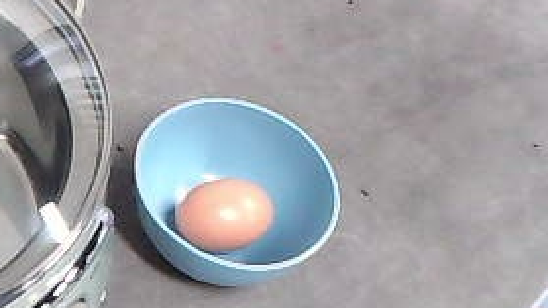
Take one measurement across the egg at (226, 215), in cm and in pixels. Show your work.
True size: about 5.6 cm
Edges: (175, 215), (272, 215)
Apparent size = 272 - 175 = 97 px
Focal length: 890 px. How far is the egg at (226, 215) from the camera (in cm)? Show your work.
Distance from the camera = focal length * true size / apparent size = 890 * 5.6 / 97 = 51.4 cm
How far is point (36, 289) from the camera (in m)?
0.36
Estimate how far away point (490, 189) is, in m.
0.61
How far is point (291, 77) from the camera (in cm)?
63.5
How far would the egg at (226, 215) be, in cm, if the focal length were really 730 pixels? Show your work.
Distance from the camera = focal length * true size / apparent size = 730 * 5.6 / 97 = 42.1 cm
